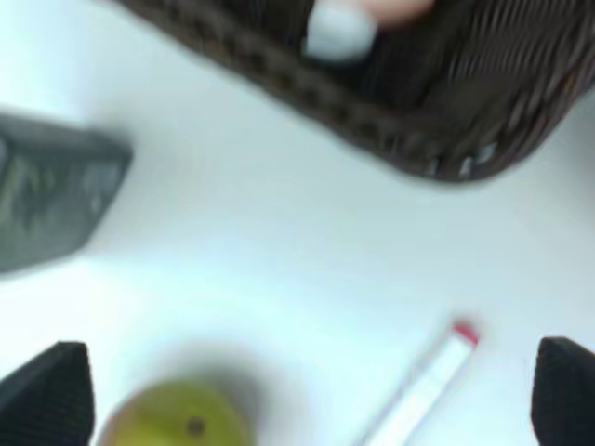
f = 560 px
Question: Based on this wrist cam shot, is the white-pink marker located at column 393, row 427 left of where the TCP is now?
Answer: Nope.

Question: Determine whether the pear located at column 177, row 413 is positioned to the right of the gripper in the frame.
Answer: Nope.

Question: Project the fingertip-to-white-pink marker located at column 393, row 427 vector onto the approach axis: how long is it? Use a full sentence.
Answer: Only counting the approach direction, the white-pink marker located at column 393, row 427 is forward of the fingertip plane by 113 mm.

